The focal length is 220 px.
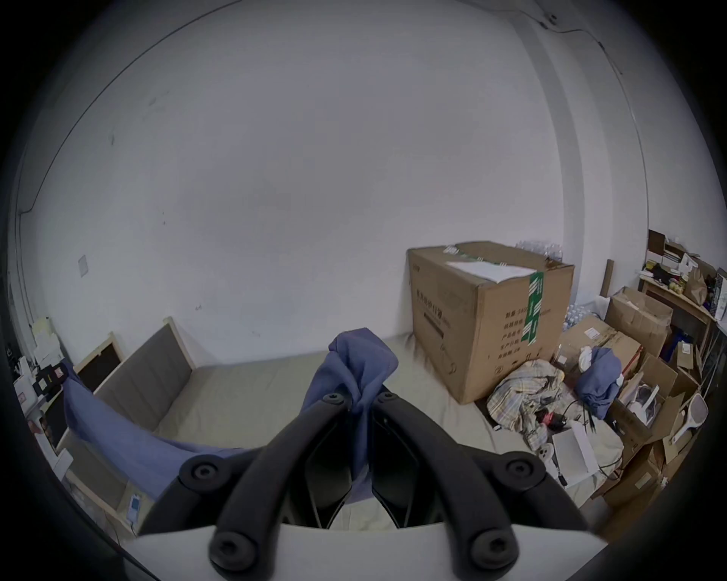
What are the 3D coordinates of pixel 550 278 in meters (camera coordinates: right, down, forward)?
(0.682, -0.045, 0.589)

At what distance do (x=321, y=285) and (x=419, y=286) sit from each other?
20.22 inches

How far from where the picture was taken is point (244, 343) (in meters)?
1.160

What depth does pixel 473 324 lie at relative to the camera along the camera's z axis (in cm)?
59.1

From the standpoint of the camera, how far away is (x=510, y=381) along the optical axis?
0.613 m

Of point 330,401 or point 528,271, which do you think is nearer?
point 330,401

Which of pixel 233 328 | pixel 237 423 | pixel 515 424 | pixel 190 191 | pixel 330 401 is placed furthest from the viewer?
pixel 233 328

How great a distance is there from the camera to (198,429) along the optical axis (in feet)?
2.102

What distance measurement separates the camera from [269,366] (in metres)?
1.083

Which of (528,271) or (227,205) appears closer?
(528,271)

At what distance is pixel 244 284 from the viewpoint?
105.5 cm

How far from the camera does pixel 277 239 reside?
1.013m

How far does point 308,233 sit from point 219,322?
755 millimetres

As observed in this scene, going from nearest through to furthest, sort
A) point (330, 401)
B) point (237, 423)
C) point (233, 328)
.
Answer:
1. point (330, 401)
2. point (237, 423)
3. point (233, 328)

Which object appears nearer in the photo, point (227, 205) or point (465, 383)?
point (465, 383)

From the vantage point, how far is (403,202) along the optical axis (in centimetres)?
104.8

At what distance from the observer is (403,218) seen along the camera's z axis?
108.0 centimetres

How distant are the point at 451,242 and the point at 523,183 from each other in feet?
2.452

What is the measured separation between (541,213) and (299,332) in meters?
1.924

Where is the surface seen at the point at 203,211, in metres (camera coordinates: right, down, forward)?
(-0.844, -0.419, 0.877)

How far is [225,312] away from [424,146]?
56.59 inches

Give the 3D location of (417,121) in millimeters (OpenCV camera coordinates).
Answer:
(283, -897, 888)

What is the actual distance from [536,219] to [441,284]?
1244mm
